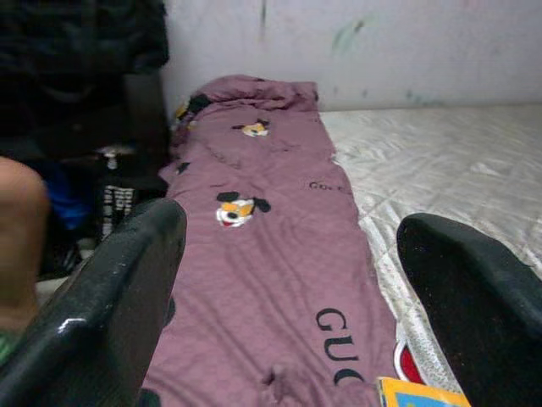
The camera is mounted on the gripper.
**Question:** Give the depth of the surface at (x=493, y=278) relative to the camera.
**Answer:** about 63 millimetres

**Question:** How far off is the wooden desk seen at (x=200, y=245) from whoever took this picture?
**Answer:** not in the image

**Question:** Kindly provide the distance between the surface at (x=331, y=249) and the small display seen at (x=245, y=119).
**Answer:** no small display in this image

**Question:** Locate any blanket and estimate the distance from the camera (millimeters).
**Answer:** (x=254, y=281), 587 millimetres

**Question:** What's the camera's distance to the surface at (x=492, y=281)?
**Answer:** about 63 millimetres

